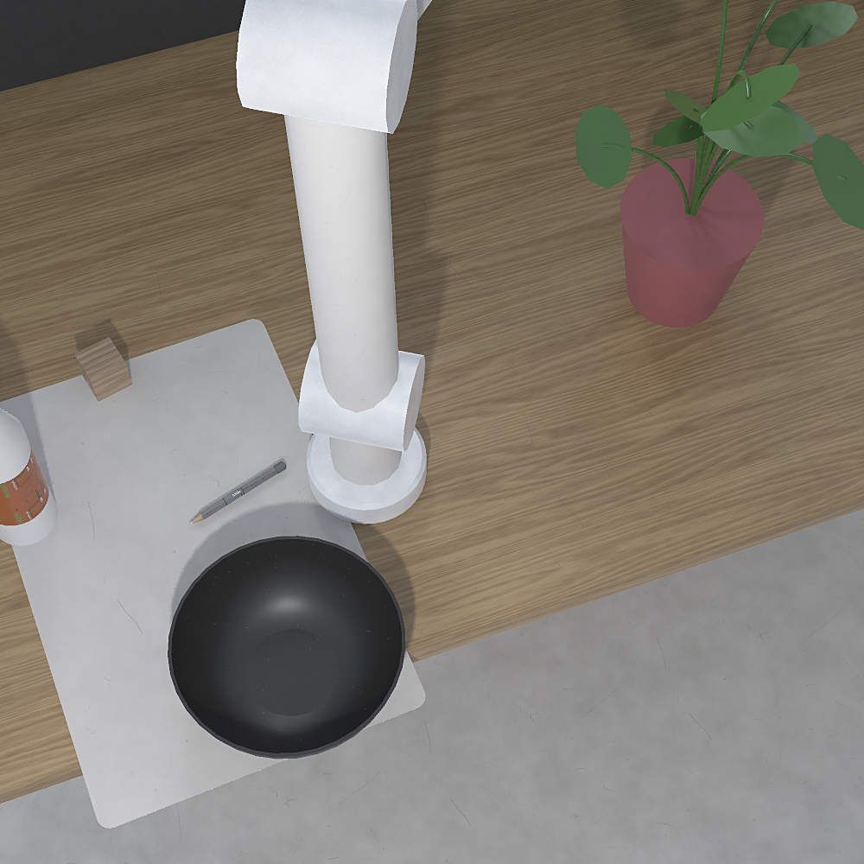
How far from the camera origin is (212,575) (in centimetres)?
131.8

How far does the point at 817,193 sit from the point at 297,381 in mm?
582

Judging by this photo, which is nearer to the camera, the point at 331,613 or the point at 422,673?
the point at 331,613

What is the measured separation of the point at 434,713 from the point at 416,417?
2.978 ft

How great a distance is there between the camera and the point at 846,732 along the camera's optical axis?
2148 millimetres

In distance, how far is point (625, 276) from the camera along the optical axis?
1525 millimetres

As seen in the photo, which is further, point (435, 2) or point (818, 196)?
point (435, 2)

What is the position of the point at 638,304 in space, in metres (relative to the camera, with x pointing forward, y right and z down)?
(1.520, 0.204, -0.125)

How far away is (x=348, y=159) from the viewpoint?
97.7cm

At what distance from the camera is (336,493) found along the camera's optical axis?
4.554 feet

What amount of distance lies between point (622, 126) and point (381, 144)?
0.447m

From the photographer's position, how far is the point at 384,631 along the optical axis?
1.318m

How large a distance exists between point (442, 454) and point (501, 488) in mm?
65

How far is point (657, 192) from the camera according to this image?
4.785 ft

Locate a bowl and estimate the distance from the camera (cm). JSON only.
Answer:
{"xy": [286, 646], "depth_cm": 134.6}

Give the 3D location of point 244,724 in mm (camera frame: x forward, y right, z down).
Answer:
(1299, -157, 246)

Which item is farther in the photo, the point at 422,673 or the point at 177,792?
the point at 422,673

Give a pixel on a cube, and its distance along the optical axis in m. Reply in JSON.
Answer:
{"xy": [104, 369], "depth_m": 1.452}

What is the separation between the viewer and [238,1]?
1.691m
